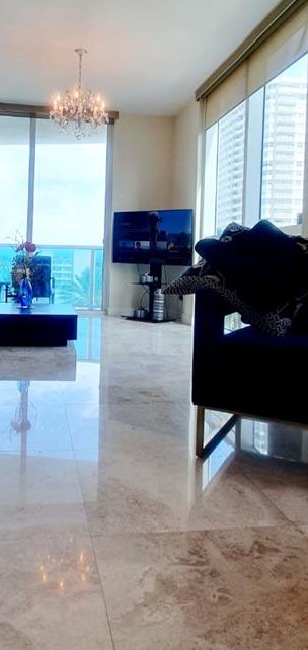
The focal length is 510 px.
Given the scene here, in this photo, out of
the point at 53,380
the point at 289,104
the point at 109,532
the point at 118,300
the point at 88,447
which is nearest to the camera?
the point at 109,532

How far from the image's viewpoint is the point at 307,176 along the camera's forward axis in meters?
3.51

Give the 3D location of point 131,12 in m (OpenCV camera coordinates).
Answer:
(-0.18, -2.50, 3.82)

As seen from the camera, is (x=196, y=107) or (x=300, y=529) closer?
(x=300, y=529)

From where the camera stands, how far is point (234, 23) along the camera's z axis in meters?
4.05

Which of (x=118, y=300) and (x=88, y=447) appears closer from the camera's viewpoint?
(x=88, y=447)

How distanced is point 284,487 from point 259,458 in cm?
27

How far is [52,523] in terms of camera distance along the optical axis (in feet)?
5.07

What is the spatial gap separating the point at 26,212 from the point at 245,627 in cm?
621

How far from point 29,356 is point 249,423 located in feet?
6.31

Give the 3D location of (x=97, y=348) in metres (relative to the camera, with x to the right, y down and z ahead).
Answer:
(-0.50, 0.19, 4.49)

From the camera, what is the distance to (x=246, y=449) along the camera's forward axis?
2.28m

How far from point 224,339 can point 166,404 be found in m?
0.88

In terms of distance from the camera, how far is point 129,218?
6609 millimetres

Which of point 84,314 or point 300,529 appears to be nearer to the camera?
point 300,529

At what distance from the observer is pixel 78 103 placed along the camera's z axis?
4880 millimetres

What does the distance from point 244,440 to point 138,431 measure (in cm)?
47

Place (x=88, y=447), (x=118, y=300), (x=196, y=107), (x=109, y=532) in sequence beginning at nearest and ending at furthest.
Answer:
(x=109, y=532) → (x=88, y=447) → (x=196, y=107) → (x=118, y=300)

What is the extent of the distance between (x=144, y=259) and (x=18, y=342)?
8.48 ft

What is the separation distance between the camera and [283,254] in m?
2.21

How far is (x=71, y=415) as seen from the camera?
8.38 ft

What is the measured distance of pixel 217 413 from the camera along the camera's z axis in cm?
279

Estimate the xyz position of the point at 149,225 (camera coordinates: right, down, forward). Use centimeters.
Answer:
(-7, -130, 646)
